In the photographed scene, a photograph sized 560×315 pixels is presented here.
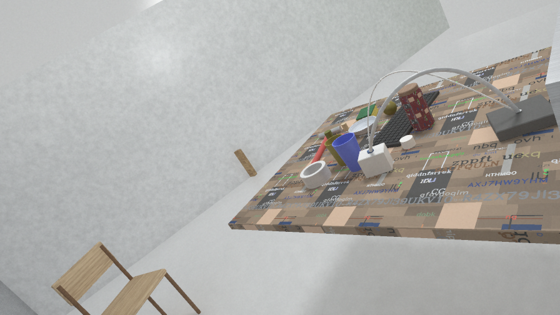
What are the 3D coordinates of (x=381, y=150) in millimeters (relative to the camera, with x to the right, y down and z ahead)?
(296, -21, 957)

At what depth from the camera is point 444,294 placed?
1.57 m

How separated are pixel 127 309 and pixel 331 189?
1.85m

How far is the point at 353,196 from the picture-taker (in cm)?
95.7

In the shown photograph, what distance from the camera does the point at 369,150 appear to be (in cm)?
97.2

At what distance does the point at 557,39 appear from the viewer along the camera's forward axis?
0.51 m

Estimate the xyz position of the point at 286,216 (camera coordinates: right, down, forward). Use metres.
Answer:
(0.022, 0.193, 1.074)

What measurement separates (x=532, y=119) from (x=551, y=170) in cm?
17.1

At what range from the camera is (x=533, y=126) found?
0.77 m

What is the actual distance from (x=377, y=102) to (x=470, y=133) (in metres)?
0.67

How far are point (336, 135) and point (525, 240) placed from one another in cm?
68.4

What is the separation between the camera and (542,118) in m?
0.75

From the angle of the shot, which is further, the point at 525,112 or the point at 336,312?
the point at 336,312

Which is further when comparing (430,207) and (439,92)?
(439,92)

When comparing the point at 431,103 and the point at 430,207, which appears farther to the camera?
the point at 431,103

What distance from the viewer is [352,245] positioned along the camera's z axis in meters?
2.22

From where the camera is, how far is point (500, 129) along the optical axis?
2.611ft
